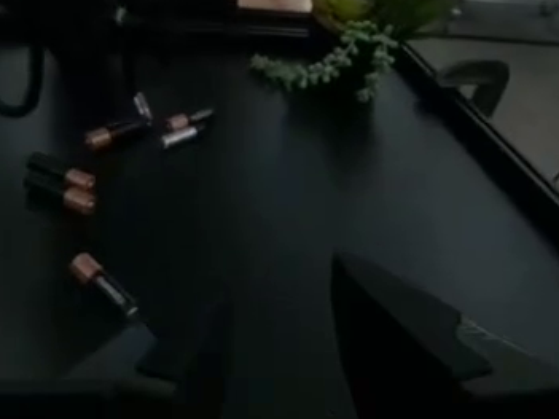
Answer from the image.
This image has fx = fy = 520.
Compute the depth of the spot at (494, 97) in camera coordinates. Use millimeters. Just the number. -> 602
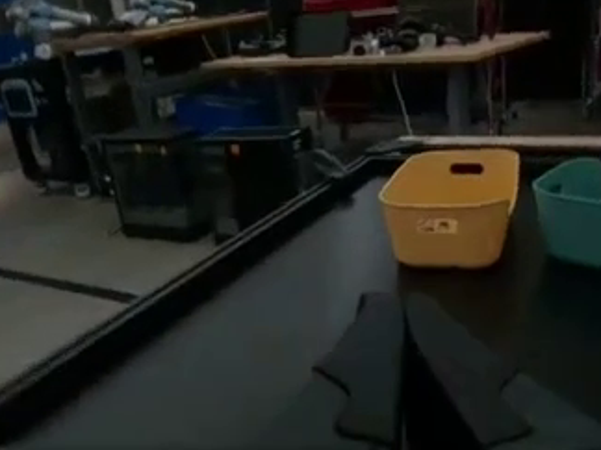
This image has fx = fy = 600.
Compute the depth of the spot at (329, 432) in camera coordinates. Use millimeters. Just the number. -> 61
